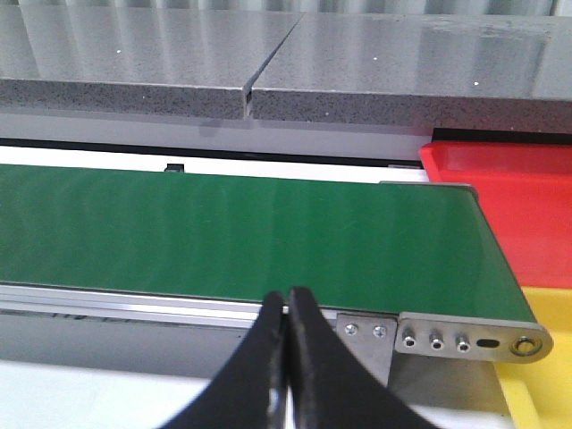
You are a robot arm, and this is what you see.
what's the real distance the point at [273, 92] to the point at [482, 234]
Answer in centimetres. Return JSON.
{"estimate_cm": 29.3}
Check the photo: how much farther is the point at [20, 92] than the point at [125, 303] (centimetres)? Return JSON.
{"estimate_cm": 29.3}
I'd like to know how much farther the point at [273, 92] is than the point at [87, 212] from where the camera is. Answer in centimetres. Return JSON.
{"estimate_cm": 17.7}
What's the 3D distance the point at [496, 173] to the point at [39, 90] (centimetres)? Return JSON.
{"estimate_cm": 56.4}
distance from camera to the point at [39, 90] (centimetres)? Return JSON.
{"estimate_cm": 55.1}
What's the z-distance of the point at [496, 173] from the camera (centimetres)? Return JSON.
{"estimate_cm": 52.1}
Find the distance between the point at [482, 234] and the camera. Answer in centimetres. Return JSON.
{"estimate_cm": 31.0}
Let me check the distance from the point at [20, 92] to the point at [87, 212]. Answer in centimetres. Return JSON.
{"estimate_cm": 32.2}
